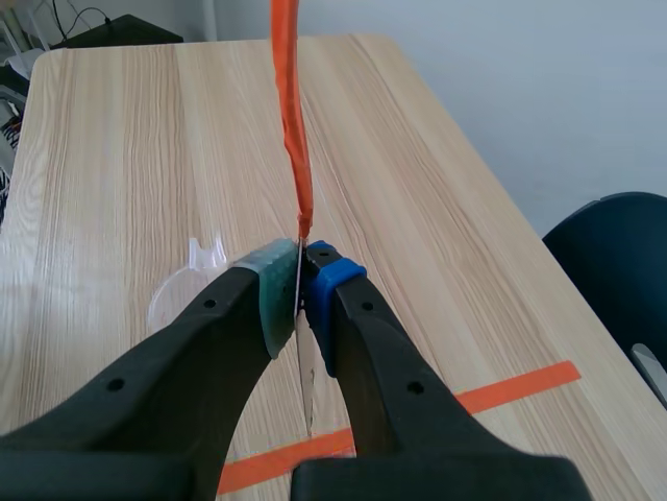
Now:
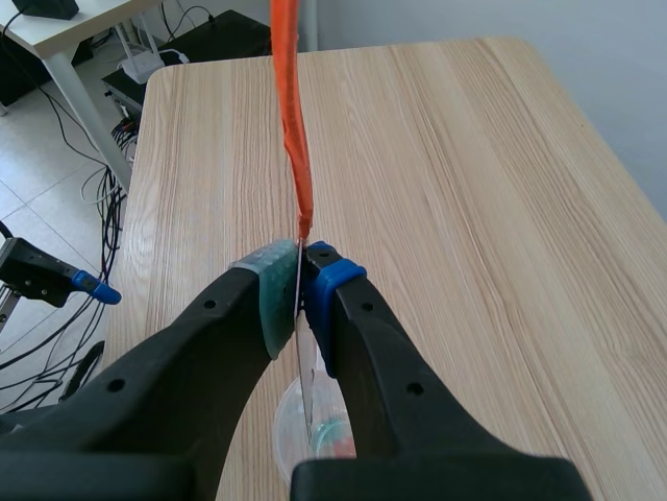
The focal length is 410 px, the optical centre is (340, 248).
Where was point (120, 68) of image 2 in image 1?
[7, 64]
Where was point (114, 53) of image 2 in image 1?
[0, 58]
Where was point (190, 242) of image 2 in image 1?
[80, 202]
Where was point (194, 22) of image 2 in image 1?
[89, 24]
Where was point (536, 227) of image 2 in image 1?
[393, 179]
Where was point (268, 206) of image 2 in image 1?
[157, 170]
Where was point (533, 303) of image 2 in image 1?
[388, 235]
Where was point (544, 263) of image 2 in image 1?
[398, 206]
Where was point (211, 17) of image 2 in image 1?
[107, 19]
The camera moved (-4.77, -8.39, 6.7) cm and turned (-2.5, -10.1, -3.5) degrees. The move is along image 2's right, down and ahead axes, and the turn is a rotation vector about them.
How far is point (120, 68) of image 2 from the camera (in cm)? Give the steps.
In image 1: (7, 64)
Lens distortion: small
Without the rotation = (7, 64) rotated by (2.5, 10.1, 3.5) degrees = (118, 48)
Disparity in y = 48 − 68 = -20 px
Pixels from centre = 48 − 248 = -200 px
Depth = (focal length × move down − pixels from centre × move ahead) / disparity = (410 × (-8.39) − (-200) × 6.7) / (-20) = (-3439.9 − (-1340)) / (-20) = -2099.9 / (-20) = 105.0 cm
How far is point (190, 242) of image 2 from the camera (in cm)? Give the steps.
In image 1: (80, 202)
Lens distortion: small
Without the rotation = (80, 202) rotated by (2.5, 10.1, 3.5) degrees = (174, 176)
Disparity in y = 176 − 242 = -66 px
Pixels from centre = 176 − 248 = -72 px
Depth = (focal length × move down − pixels from centre × move ahead) / disparity = (410 × (-8.39) − (-72) × 6.7) / (-66) = (-3439.9 − (-482.4)) / (-66) = -2957.5 / (-66) = 44.8 cm
